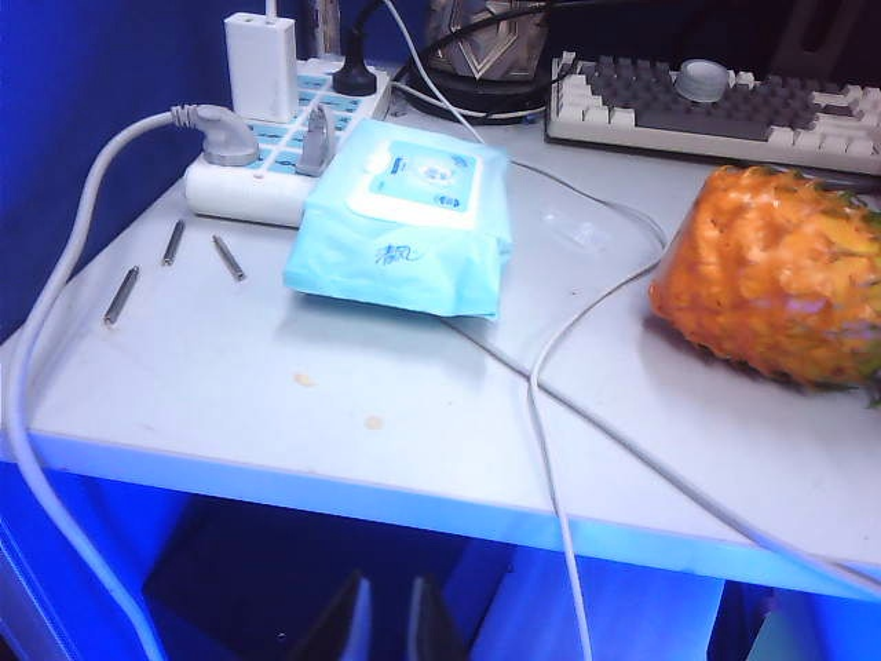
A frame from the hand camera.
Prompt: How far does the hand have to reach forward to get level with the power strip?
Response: The power strip is 37.1 centimetres ahead.

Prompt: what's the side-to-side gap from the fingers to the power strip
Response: Should be 12.5 centimetres to the left.

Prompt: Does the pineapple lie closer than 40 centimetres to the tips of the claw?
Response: yes

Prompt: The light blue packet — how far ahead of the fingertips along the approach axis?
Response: 27.7 centimetres or so.

